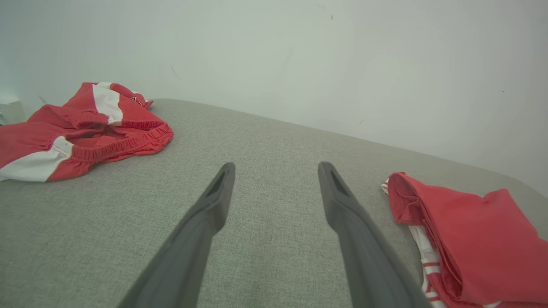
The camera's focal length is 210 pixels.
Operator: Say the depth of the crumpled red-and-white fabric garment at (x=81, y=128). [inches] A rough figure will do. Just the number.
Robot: 11
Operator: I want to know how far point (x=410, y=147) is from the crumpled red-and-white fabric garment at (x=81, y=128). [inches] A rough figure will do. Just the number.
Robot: 33
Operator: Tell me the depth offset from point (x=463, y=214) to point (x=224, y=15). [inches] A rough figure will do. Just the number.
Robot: 11
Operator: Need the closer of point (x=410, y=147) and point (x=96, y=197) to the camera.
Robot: point (x=96, y=197)
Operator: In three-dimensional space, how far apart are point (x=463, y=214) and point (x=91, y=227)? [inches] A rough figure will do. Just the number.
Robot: 17
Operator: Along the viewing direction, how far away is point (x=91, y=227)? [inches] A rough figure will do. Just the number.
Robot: 7
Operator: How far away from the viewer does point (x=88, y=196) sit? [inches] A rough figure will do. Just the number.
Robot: 8
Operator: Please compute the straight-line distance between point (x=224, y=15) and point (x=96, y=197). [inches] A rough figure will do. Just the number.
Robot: 21
